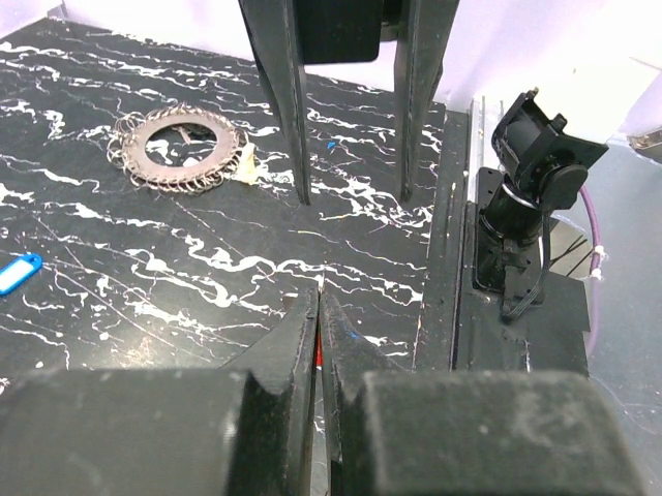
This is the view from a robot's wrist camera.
<question>I want to know how far the point at column 501, row 391 is from the point at column 115, row 282. Measure in cm.</question>
<answer>about 39.6 cm</answer>
<question>i need the depth for the point at column 389, row 142
Measure in cm.</question>
<answer>about 55.4 cm</answer>
<question>Can you tell how far the point at column 125, row 171 is from the camera, in cm?</question>
<answer>about 46.5 cm</answer>
<question>Check which of the point at column 660, row 352 and the point at column 356, row 345 is farther from the camera.</question>
<answer>the point at column 660, row 352</answer>
<question>Which is farther away in this picture, the point at column 501, row 391 or the point at column 256, row 318?</question>
<answer>the point at column 256, row 318</answer>
<question>Please give distance of the point at column 125, row 171 from the point at column 389, row 142. Measure in cm.</question>
<answer>about 33.6 cm</answer>
<question>How much distance separates the camera from the point at column 115, row 282, in cm?</question>
<answer>about 37.1 cm</answer>
<question>Can you measure the point at column 660, row 352 to the point at column 356, row 345, in cm?</question>
<answer>about 43.3 cm</answer>
